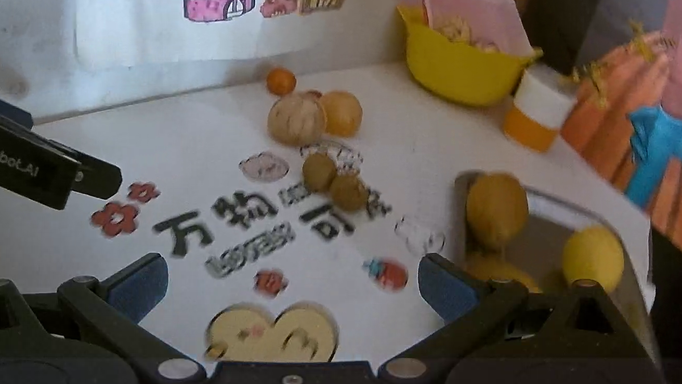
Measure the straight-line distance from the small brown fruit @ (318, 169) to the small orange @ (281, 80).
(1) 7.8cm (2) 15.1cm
(2) 15.1cm
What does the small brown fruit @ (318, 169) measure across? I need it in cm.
2.5cm.
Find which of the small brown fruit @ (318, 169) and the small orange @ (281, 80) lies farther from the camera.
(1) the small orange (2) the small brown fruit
(1) the small orange
